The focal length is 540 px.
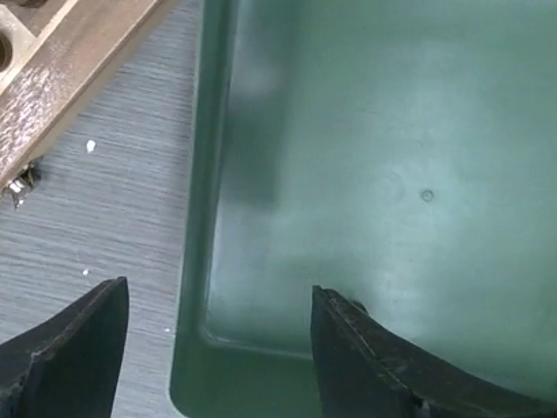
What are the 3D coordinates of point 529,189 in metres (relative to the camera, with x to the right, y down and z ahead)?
(0.107, -0.008, 0.240)

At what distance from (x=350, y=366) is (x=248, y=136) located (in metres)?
0.146

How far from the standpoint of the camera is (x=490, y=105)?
0.756ft

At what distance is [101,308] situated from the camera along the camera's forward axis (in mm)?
119

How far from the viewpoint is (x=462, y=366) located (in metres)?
0.263

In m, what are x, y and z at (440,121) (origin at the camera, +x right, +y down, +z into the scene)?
(0.067, -0.036, 0.232)

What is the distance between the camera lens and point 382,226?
0.801 ft

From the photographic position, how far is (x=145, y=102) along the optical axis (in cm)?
23.0

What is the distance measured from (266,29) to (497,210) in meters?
0.127

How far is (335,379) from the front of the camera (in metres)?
0.116

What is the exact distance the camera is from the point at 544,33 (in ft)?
0.733

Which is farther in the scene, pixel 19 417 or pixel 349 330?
pixel 349 330

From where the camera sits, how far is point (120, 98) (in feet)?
0.753

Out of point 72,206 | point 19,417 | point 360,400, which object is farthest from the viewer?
point 72,206

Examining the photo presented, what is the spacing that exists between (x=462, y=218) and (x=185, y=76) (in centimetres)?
13.6

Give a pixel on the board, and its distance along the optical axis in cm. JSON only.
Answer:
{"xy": [22, 115], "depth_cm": 20.7}

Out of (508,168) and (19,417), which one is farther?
(508,168)

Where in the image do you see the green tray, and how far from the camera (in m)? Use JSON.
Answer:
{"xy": [429, 74], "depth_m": 0.227}

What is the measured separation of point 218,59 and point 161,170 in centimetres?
5.6
